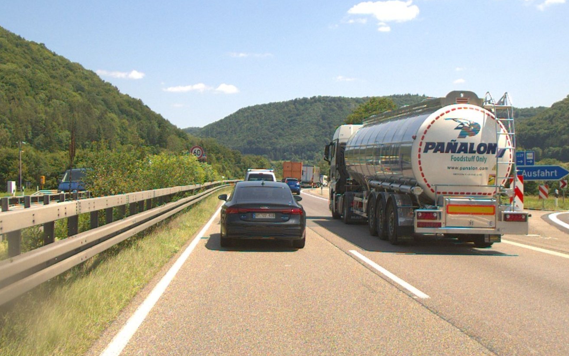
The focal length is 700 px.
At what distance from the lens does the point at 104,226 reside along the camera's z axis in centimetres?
1143

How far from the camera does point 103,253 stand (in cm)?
1096

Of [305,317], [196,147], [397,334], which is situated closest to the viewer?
[397,334]

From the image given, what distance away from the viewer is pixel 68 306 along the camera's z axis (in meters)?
7.18

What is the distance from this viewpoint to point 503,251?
1530 cm

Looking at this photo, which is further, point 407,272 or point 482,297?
point 407,272

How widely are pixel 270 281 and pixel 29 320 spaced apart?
4475mm

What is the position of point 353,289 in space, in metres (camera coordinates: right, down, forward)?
(0.94, 1.45, 9.65)

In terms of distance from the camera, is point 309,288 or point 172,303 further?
point 309,288

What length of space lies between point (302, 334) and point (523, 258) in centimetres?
829

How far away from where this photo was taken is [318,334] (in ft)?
22.7

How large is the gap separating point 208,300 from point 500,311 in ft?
11.4

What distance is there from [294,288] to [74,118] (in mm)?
6389

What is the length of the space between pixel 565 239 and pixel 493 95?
5555 mm

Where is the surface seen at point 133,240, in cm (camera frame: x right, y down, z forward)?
(-289, 114, 1334)

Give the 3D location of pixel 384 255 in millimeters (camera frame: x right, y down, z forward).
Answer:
(1985, 1467, 14069)

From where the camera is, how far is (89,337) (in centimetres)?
644

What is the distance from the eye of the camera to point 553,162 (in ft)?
163

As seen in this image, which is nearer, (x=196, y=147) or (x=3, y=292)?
(x=3, y=292)

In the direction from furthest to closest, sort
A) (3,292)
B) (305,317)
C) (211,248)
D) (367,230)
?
(367,230) → (211,248) → (305,317) → (3,292)

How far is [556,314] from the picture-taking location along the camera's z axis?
8083mm

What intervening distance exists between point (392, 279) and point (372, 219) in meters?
9.01

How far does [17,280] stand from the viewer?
6.25 metres
